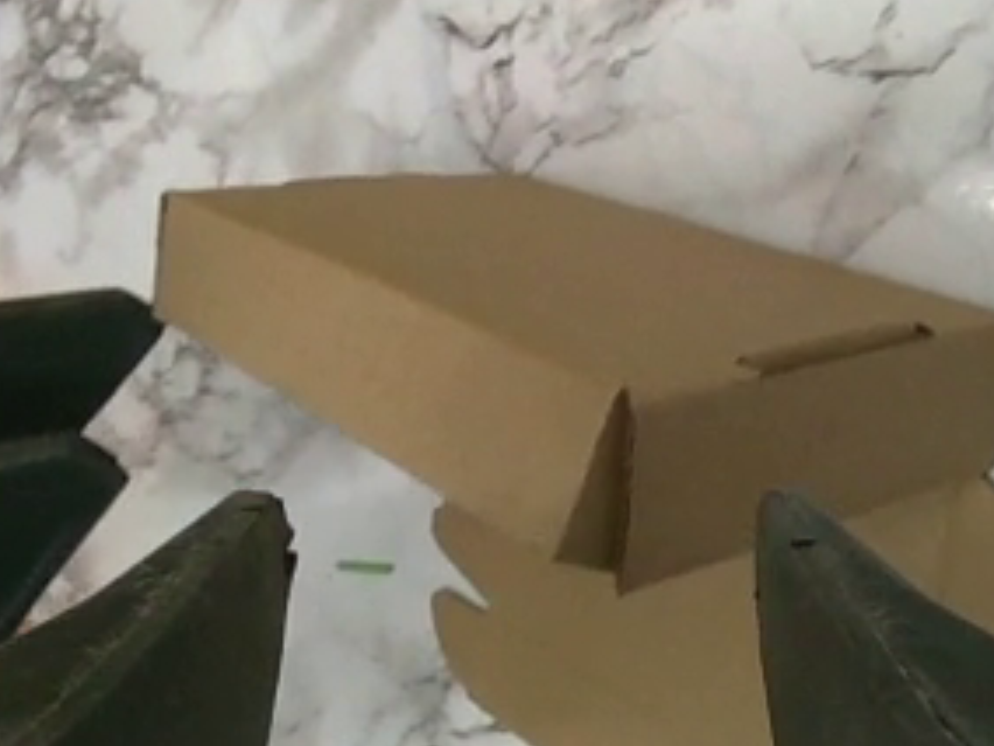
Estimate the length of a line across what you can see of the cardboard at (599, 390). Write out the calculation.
Actual size ≈ 14.4 cm
Opposite edges: (158, 266), (936, 486)
Apparent size = √((936 − 158)² + (486 − 266)²) = 809 px
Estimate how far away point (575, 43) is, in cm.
28.8
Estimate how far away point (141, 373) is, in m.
0.479
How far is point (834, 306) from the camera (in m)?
0.212
